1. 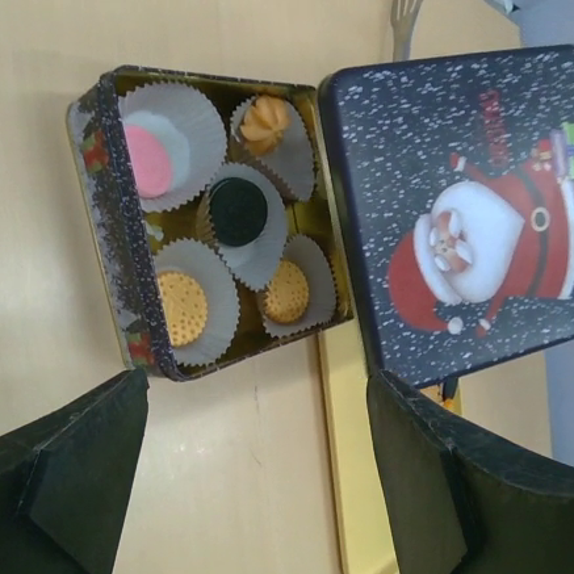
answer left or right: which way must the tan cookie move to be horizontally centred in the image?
right

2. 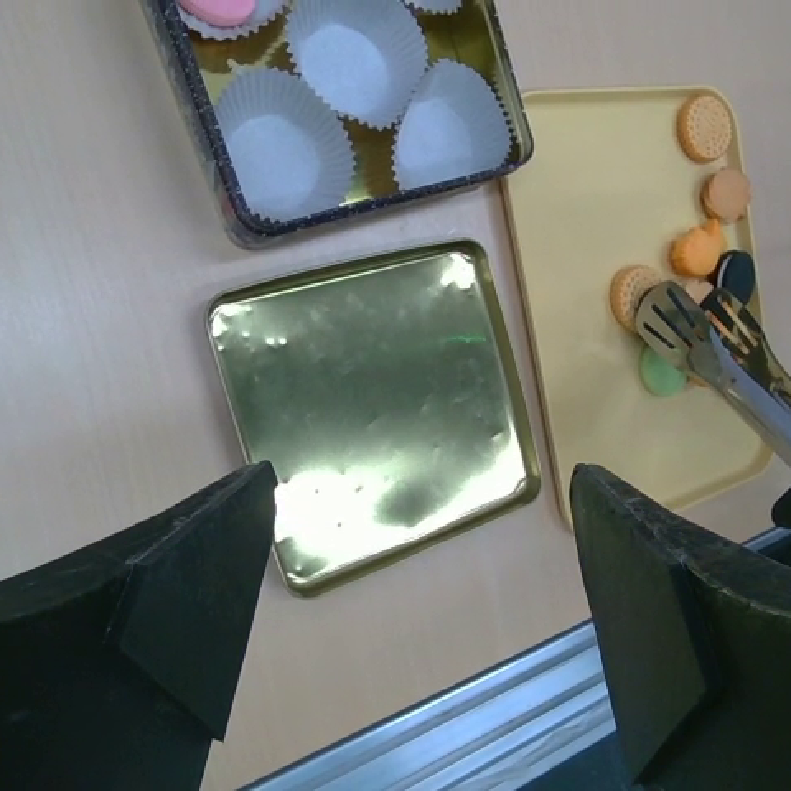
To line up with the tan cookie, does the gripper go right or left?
right

